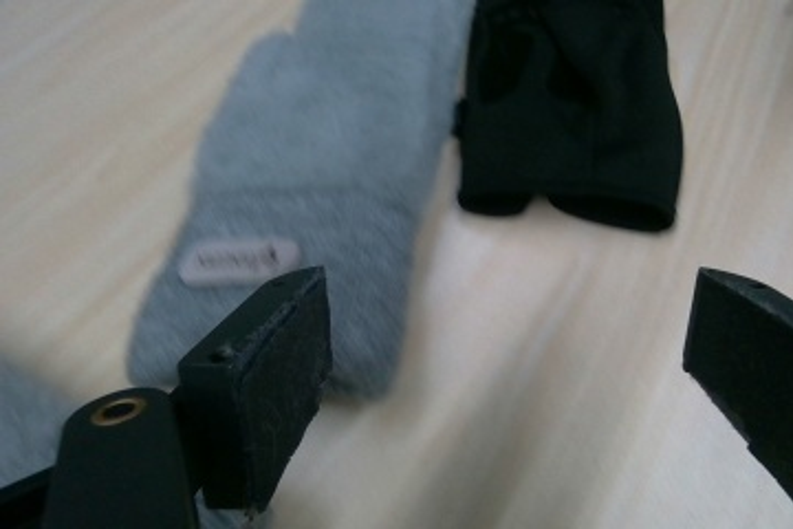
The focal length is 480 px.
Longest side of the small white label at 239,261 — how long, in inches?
1.8

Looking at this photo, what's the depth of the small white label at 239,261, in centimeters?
17.9

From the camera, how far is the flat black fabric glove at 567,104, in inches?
7.8

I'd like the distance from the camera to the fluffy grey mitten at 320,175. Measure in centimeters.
19.7

